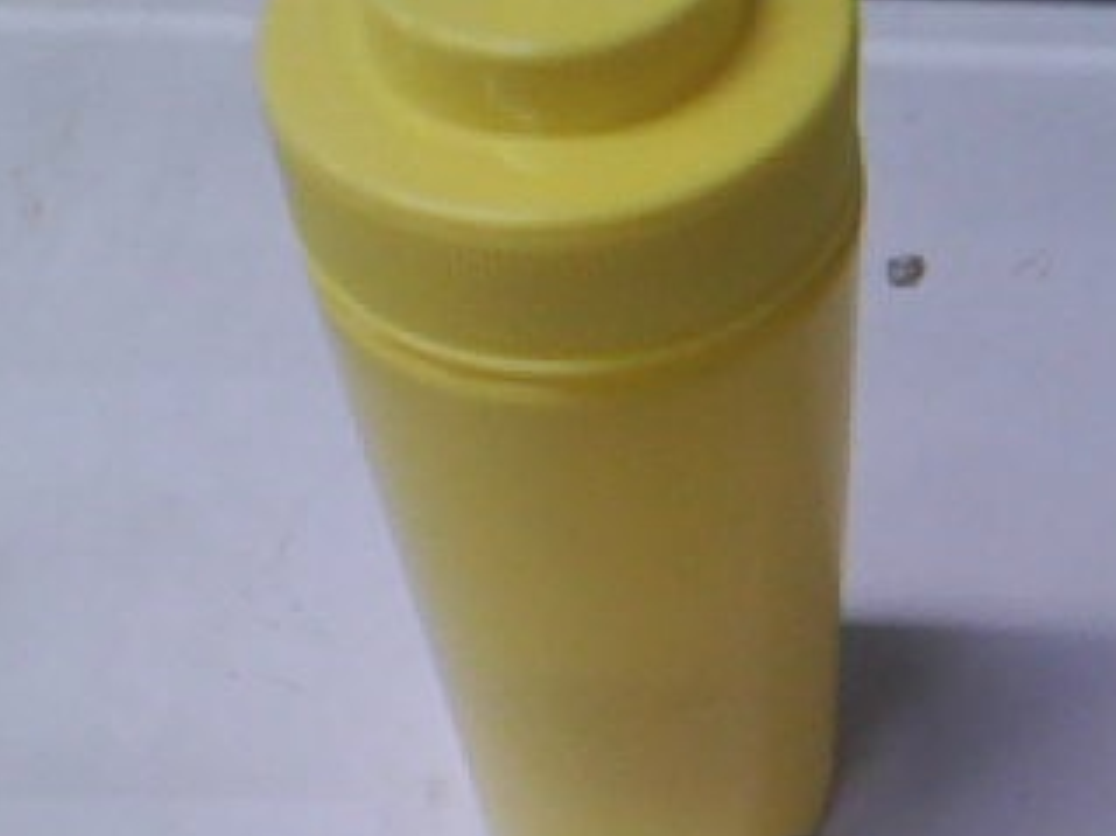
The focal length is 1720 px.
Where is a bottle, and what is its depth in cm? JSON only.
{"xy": [558, 57], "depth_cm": 15.1}
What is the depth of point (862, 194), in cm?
18.1
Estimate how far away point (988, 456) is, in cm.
34.3
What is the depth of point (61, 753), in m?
0.31
